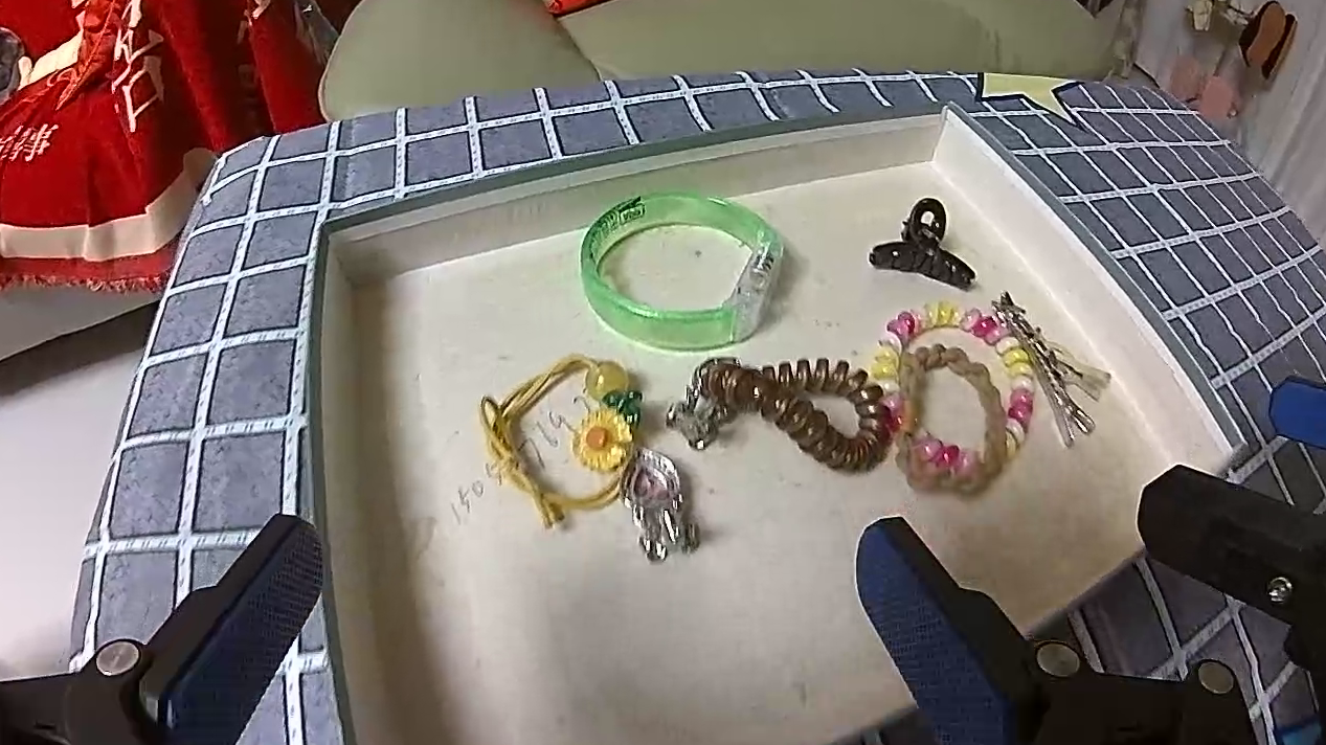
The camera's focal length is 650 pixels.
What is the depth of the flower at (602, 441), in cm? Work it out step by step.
Physical size ≈ 1.9 cm
Edges: (587, 468), (620, 413)
Size in pixels = √((620 - 587)² + (468 - 413)²) = 64 px
Distance from the camera = focal length × physical size / size in pixels = 650 × 1.9 / 64 = 19.3 cm
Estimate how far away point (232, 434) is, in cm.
20.4
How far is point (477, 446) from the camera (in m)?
0.199
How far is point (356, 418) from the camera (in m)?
0.202
